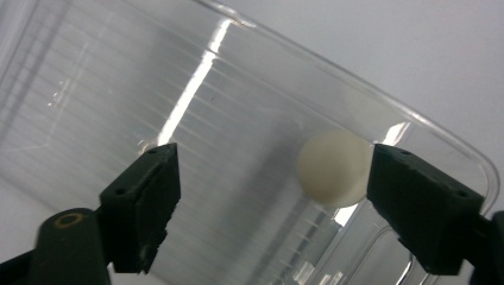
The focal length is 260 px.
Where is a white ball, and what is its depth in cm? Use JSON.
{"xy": [334, 157], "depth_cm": 15.5}
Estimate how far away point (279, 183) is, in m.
0.160
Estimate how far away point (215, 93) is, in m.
0.160
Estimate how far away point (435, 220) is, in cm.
6.7
